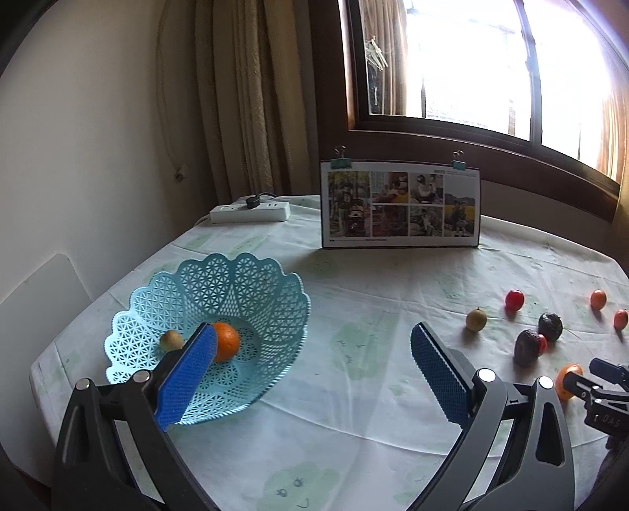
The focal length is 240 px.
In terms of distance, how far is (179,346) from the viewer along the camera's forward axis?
212 millimetres

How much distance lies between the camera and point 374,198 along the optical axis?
1.219ft

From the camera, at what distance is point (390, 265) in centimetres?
34.5

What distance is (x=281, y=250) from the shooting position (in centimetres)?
40.3

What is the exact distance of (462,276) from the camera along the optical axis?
30.7cm

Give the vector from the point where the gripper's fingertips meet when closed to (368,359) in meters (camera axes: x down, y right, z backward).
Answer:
(0.063, 0.055, -0.084)

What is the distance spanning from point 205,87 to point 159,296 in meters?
0.765

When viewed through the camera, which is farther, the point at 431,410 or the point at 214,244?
the point at 214,244

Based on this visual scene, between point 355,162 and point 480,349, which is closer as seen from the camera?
point 480,349

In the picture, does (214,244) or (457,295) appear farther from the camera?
(214,244)

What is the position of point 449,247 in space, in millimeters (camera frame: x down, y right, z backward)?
(-19, 244, -377)

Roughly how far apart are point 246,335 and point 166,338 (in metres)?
0.090

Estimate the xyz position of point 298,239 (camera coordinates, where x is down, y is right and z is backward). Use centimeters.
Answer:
(-3.4, -2.4, -43.6)

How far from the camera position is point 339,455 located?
0.137 m

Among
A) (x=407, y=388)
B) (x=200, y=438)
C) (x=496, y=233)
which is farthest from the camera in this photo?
(x=496, y=233)

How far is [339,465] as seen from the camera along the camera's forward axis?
0.130m

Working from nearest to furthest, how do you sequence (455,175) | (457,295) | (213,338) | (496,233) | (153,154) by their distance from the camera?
(213,338) < (457,295) < (455,175) < (496,233) < (153,154)

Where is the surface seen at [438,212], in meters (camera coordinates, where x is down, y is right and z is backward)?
(-0.077, 0.215, -0.366)

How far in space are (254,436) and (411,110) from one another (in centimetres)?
115.9

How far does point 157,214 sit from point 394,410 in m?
0.820

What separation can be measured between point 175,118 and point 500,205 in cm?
113.0

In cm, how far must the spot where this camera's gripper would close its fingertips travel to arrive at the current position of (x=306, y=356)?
11.2

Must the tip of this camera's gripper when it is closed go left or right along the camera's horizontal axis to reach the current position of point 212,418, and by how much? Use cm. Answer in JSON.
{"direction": "left", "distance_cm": 6.1}

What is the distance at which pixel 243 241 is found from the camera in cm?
43.7

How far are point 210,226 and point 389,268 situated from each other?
397 millimetres

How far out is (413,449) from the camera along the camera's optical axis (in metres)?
0.131

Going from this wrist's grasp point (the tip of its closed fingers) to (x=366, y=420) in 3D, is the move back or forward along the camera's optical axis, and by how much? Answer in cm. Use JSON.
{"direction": "forward", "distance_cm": 3.0}
